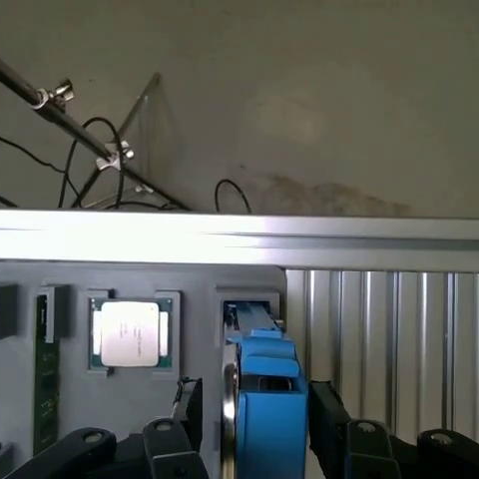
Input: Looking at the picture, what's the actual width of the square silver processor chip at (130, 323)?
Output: About 3.8 cm.
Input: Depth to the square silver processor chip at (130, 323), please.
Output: About 25.5 cm.
